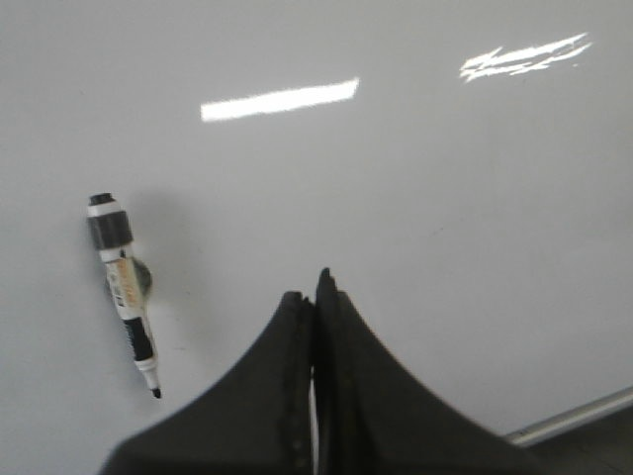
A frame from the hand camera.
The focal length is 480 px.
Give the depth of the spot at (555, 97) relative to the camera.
408 mm

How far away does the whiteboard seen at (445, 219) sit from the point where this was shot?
398 mm

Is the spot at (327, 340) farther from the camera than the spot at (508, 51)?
no

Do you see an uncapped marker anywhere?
yes

